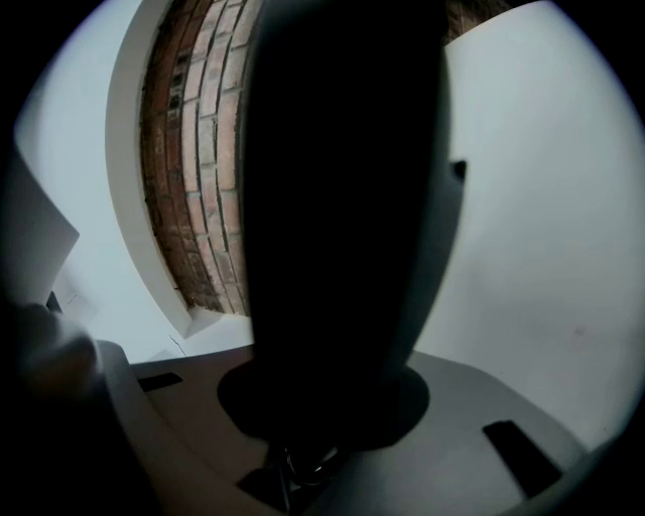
From this vantage point, how far off is point column 222, row 305 in millimeters? Return JSON. -> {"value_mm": 498}
How far back from point column 202, row 197 is point column 244, row 280 along the optical axis in millimeters? Return JSON. -> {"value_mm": 136}
Which is nearer in depth, point column 192, row 180 or point column 196, row 239? Return JSON. -> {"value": "point column 192, row 180"}
Distance between point column 192, row 180 and point column 244, row 280 please
Report lengths in millimeters. Return JSON. -> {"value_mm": 315}
Looking at this photo, what's the depth of point column 195, row 188 in millimeters? Return JSON. -> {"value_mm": 290}
How far apart, point to point, are point column 202, row 197 and point column 222, row 305 in millimeters? Return JSON. -> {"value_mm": 397}
